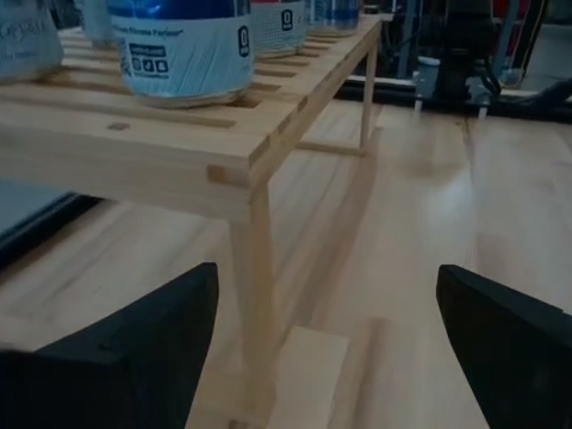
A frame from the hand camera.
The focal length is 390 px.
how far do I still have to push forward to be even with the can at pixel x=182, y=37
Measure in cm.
Approximately 5.8 cm.
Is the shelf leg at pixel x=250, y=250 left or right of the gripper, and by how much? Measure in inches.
About 1.2 in to the left.
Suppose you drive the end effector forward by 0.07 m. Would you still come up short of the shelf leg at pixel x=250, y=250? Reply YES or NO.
NO
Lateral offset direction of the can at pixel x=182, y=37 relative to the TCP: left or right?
From what I can see, left.
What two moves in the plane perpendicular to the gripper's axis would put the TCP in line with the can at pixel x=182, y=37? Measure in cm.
It's 5.4 cm to the left and 7.0 cm up.
